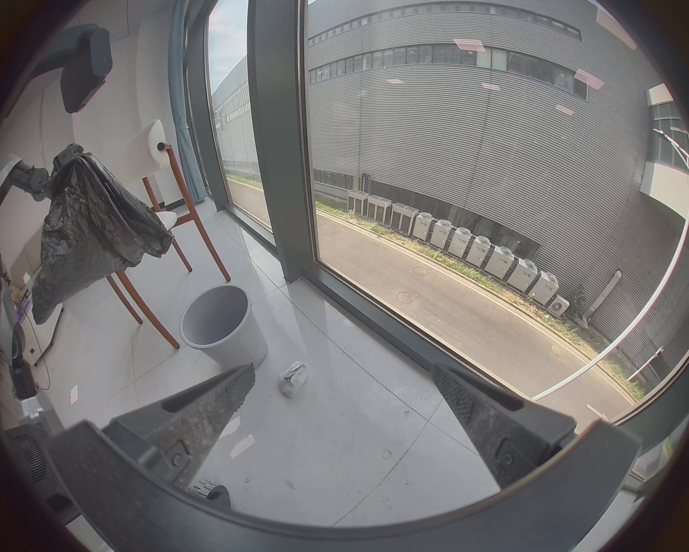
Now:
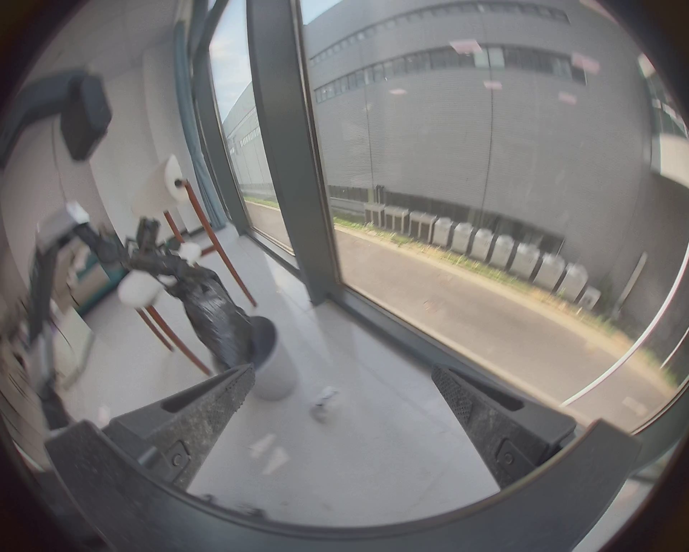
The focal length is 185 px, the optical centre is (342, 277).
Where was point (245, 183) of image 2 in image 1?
[228, 159]
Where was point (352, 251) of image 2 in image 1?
[331, 236]
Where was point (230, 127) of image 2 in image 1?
[218, 101]
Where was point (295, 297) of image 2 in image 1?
[269, 273]
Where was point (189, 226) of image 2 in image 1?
[166, 199]
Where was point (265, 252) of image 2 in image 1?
[243, 228]
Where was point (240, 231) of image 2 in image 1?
[218, 207]
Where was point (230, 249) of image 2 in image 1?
[207, 222]
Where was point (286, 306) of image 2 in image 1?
[259, 286]
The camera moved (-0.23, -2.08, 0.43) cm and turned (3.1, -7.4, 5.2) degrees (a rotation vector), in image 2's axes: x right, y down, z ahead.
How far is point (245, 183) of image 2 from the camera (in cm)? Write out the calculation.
Match in image 1: (228, 159)
Lens distortion: too large to triangulate
Estimated depth ≈ 142.6 cm
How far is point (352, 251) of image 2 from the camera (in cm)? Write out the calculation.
Match in image 1: (331, 236)
Lens distortion: small
With the camera's turn undone = (331, 236) rotated by (-3.1, 7.4, -5.2) degrees = (352, 246)
Disparity in y = 246 - 251 = -5 px, too small to triangulate
Estimated depth ≈ 75.3 cm
